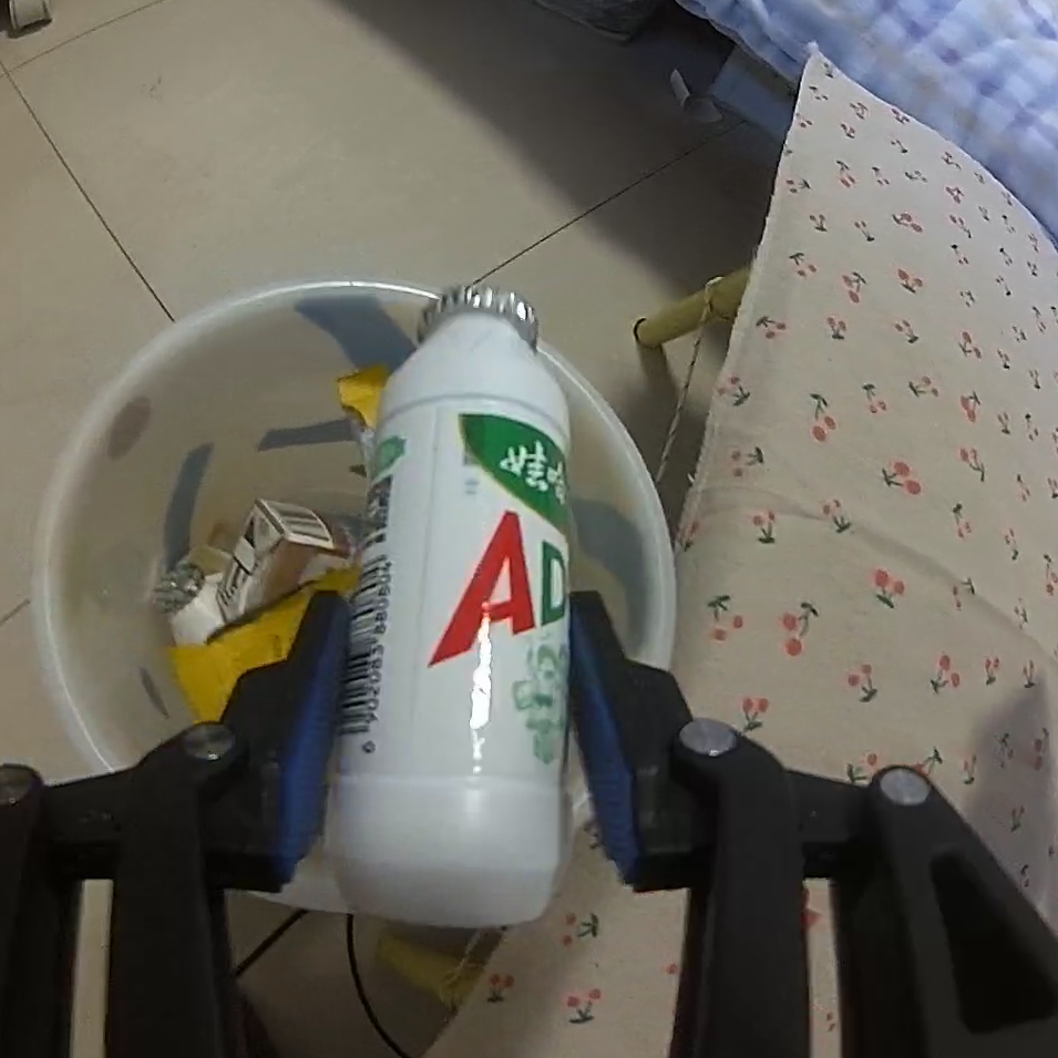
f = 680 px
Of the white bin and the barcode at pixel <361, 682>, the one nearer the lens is the barcode.
